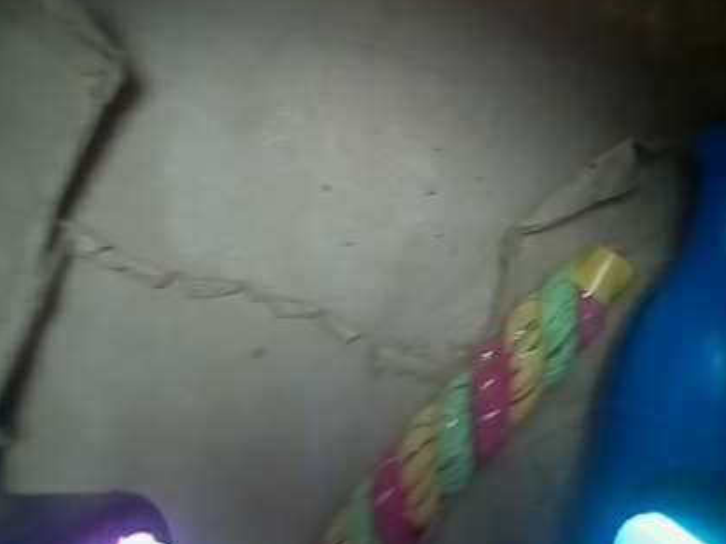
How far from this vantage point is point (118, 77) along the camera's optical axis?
149 mm

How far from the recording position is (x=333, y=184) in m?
0.147

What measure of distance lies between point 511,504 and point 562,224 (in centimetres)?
6.9

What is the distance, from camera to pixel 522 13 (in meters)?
0.143

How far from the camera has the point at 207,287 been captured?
14.7 centimetres

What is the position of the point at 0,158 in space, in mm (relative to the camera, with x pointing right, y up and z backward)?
(-95, 30, -151)

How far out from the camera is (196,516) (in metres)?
0.143

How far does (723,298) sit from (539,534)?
7.0 centimetres

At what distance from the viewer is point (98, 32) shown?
151 millimetres

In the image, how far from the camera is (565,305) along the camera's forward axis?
0.407 feet

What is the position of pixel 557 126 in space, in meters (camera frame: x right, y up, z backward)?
(0.047, 0.035, -0.141)

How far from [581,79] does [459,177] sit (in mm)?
38

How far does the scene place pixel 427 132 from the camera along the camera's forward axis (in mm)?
145

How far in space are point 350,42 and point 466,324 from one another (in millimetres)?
76

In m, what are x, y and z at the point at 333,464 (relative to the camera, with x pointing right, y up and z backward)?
(-0.008, -0.049, -0.143)

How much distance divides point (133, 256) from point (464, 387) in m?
0.089

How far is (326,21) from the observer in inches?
5.86

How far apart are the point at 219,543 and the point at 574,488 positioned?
0.091 metres
